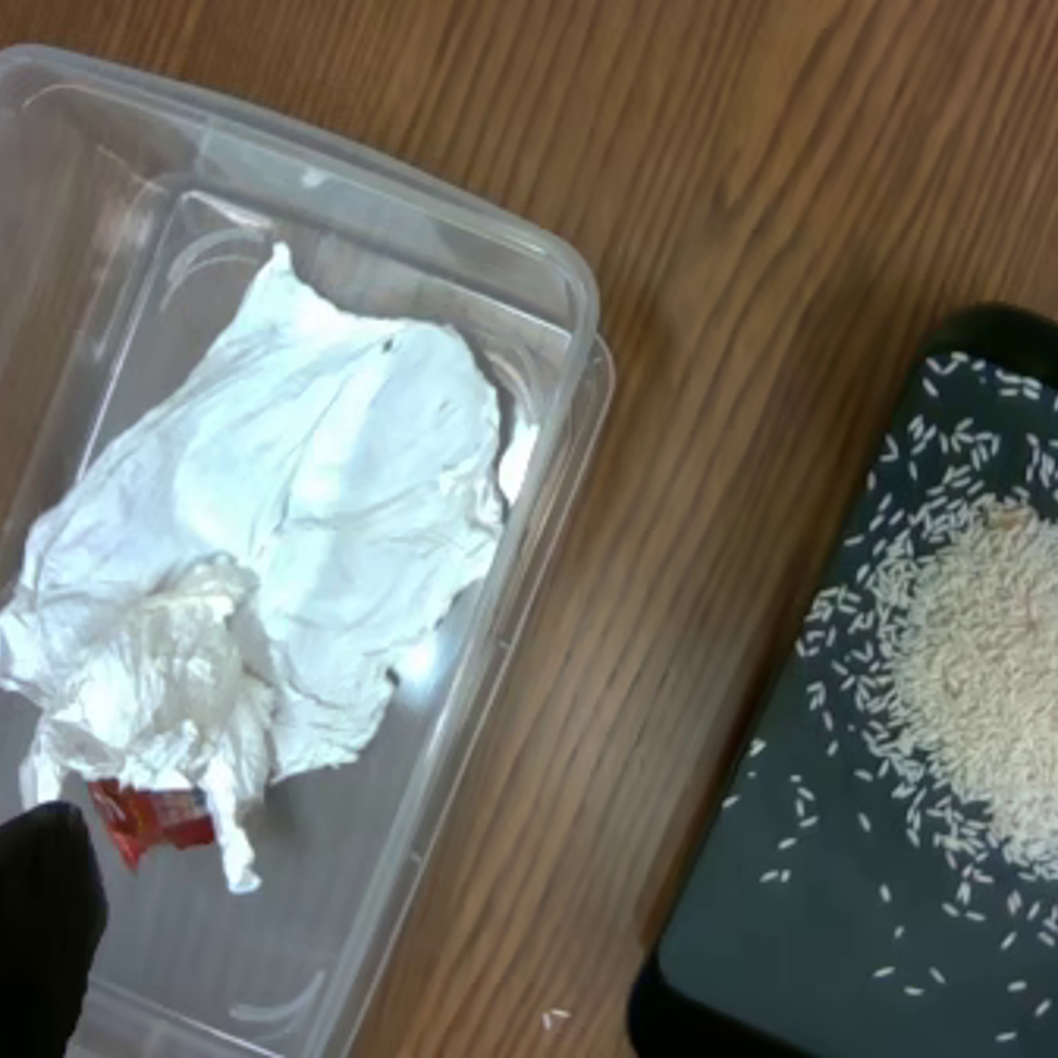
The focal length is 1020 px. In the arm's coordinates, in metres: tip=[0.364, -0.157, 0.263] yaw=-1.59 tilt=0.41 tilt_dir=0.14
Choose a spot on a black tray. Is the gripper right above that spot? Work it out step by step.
Black tray: at (761, 984)
Where the gripper would land: (636, 569)
Gap right in the image ≈ 0.047 m
Gap up in the image ≈ -0.148 m
Image right, in the arm's axes = (cos(yaw), sin(yaw)) = (cos(-1.59), sin(-1.59)) = (-0.019, -1.000)
Image up, in the arm's axes = (-sin(yaw), cos(yaw)) = (1.000, -0.019)
Move = gap right × image right + gap up × image up = 0.047 × (-0.019, -1.000) + (-0.148) × (1.000, -0.019) = (-0.149, -0.044) m
Target = tip + move = (0.364, -0.157) + (-0.149, -0.044) = (0.215, -0.201) m
Distance to move = √((-0.149)² + (-0.044)²) = 0.155 m
Lined up (within 0.02 m)? 0.155 ≥ 0.02, so no
